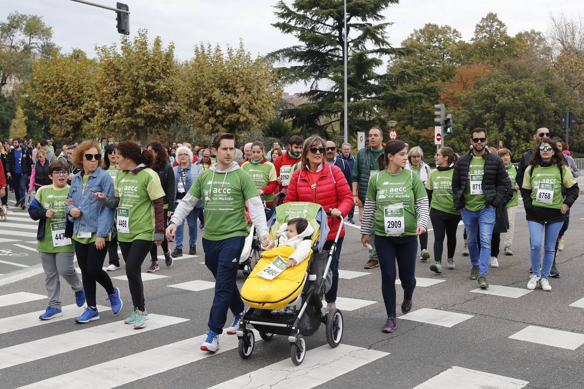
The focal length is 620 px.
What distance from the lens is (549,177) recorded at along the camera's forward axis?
8078mm

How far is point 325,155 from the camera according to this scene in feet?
20.9

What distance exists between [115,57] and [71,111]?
10263 mm

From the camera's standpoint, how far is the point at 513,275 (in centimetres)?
912

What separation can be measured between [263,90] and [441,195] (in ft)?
82.3

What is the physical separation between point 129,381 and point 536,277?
564cm

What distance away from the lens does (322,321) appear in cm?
568

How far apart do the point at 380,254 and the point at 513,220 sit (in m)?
5.59

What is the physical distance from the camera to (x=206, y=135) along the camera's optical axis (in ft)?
120

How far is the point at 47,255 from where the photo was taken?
273 inches

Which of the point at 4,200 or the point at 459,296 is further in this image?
the point at 4,200

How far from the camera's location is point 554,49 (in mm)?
49469

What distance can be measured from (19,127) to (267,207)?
70877mm

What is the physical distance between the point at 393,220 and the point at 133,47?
30752 mm

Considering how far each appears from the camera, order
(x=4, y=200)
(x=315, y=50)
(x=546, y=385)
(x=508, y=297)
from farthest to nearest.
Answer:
(x=315, y=50)
(x=4, y=200)
(x=508, y=297)
(x=546, y=385)

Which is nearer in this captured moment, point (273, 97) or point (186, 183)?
point (186, 183)

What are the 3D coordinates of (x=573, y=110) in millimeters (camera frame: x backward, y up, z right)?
(-45125, 6123, 20479)

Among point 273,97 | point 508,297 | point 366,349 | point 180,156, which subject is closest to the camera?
point 366,349

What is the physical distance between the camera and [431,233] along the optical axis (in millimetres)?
14211

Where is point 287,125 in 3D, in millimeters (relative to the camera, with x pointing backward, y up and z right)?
(-46031, 5090, -305)

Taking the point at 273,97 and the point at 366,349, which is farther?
the point at 273,97

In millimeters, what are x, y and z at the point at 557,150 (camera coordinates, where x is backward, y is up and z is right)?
(-8078, 572, 3463)

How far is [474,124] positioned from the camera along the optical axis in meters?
48.2
